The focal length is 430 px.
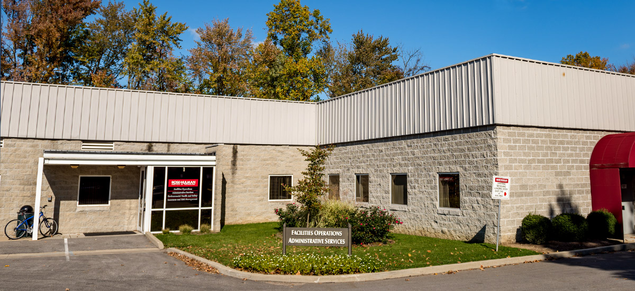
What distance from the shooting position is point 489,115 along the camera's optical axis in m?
14.1

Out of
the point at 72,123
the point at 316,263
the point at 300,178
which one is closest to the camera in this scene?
the point at 316,263

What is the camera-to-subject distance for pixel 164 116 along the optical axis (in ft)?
66.0

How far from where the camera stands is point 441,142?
16.0 m

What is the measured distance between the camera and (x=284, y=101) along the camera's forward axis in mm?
22859

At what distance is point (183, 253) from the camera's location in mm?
12789

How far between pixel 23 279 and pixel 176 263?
3447 millimetres

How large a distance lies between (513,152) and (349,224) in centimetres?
667

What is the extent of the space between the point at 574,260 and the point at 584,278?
2.61 meters

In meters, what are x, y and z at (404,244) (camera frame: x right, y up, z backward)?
(2.89, -3.31, -14.30)

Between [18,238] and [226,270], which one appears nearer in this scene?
[226,270]

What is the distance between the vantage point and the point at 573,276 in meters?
9.55

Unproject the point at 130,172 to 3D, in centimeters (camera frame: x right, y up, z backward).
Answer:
(-822, -120, -1883)

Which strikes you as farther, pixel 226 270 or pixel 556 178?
pixel 556 178

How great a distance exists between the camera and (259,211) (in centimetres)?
2133

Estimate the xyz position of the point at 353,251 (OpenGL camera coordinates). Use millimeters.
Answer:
(1110, -3234, -13133)

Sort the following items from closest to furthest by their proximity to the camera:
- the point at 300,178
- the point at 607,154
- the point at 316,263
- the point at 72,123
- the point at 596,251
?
1. the point at 316,263
2. the point at 596,251
3. the point at 607,154
4. the point at 72,123
5. the point at 300,178

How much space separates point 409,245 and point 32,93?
53.5ft

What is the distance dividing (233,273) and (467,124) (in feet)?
31.0

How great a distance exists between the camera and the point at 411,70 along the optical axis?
1805 inches

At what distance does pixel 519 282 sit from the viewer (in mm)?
9203

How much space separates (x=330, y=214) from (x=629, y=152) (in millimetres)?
10281

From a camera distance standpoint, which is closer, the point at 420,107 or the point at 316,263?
the point at 316,263
